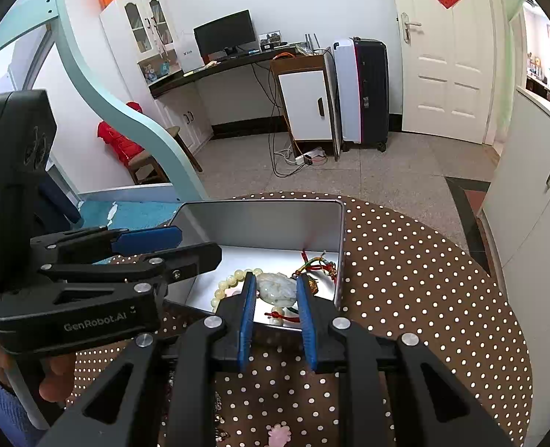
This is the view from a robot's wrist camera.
point (414,236) depth value (feet): 0.7
which nearer point (369,148) or point (270,89): point (369,148)
spatial distance point (270,89) to point (214,175) (feet): 3.1
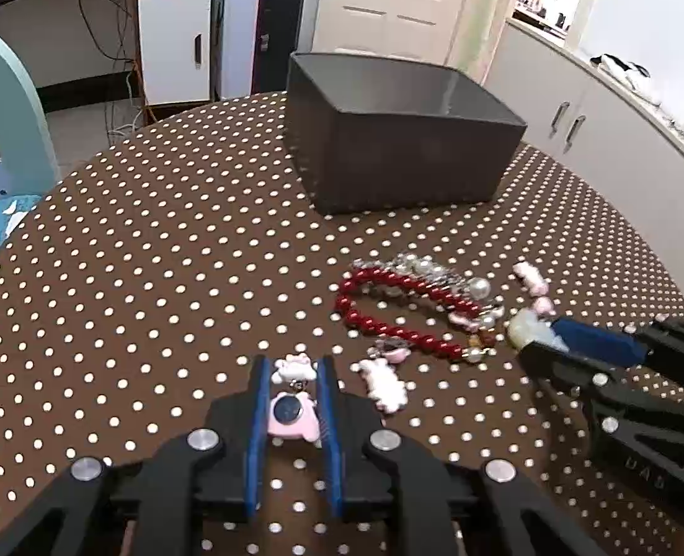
point (516,283) depth value (feet): 0.7
which nearer point (384,355) or point (438,30): point (384,355)
spatial distance point (202,350) to point (438,30) (feet): 7.7
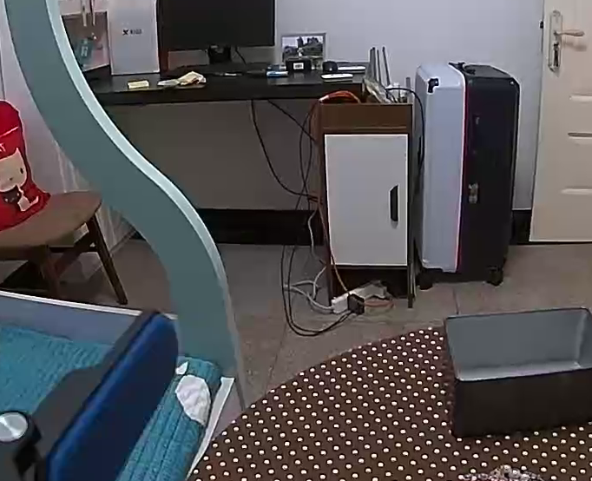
point (490,168) depth value (feet): 5.8
which nearer point (452,206) or point (148,135): point (452,206)
spatial distance point (490,168) to point (148,135) (feet): 5.3
